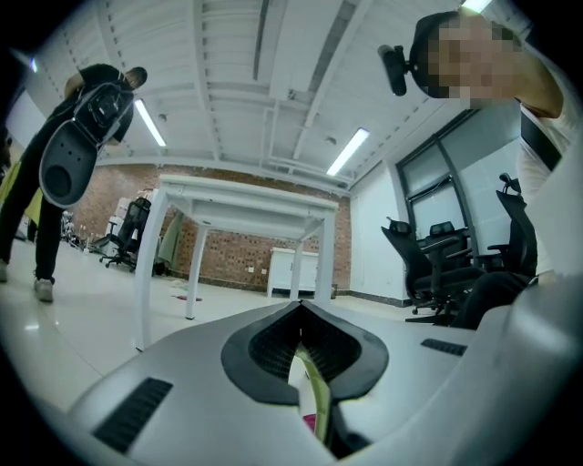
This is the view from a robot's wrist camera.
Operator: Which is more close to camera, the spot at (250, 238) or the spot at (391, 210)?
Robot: The spot at (391, 210)
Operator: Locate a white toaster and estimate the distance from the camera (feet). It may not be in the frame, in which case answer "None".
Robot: None
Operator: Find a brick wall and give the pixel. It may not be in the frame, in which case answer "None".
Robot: (245, 255)
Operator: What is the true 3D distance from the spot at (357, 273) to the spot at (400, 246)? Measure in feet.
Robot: About 6.4ft
